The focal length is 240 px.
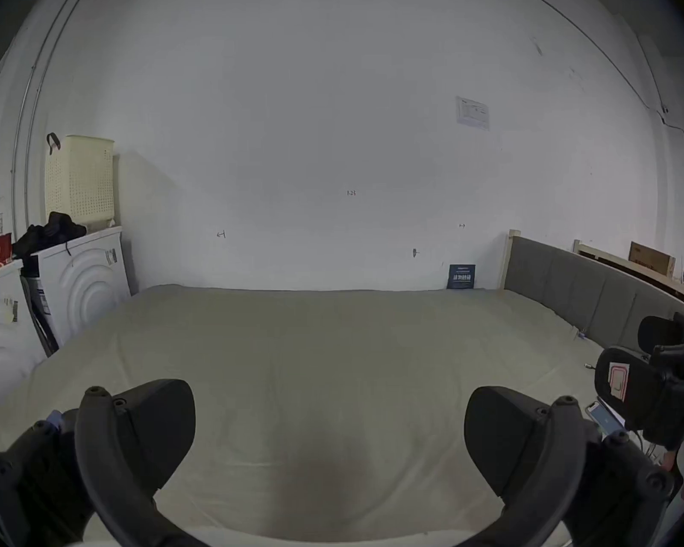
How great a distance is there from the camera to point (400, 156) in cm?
106.0

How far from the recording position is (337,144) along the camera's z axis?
102.6 cm

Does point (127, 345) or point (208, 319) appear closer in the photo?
point (127, 345)

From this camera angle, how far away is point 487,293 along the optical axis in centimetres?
113.6

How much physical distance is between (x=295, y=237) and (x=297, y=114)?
0.601 meters

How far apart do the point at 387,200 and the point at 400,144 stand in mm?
287

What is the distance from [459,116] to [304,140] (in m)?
0.822

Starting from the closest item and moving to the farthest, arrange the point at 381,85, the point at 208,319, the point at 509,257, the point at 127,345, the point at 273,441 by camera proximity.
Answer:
the point at 273,441, the point at 127,345, the point at 208,319, the point at 381,85, the point at 509,257

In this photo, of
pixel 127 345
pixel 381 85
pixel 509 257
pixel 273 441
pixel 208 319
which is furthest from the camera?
pixel 509 257

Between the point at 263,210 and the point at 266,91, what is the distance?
600 mm

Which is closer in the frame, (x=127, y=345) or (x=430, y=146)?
(x=127, y=345)

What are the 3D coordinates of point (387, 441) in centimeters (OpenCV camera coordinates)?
(9.0, 32.0, 38.7)

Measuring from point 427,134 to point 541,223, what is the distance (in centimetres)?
96.1

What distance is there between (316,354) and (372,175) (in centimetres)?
83.6

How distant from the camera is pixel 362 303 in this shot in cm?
101.3

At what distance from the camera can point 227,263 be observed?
113.7 cm

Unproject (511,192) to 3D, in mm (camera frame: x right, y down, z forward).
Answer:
(988, -469, 1144)

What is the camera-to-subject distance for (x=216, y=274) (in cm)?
114.6

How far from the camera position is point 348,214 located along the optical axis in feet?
3.687

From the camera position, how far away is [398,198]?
112.0cm

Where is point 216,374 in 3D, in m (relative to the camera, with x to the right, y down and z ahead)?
(-0.315, 0.257, 0.526)

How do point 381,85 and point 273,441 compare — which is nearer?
point 273,441

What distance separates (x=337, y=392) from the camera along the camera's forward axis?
0.513 meters
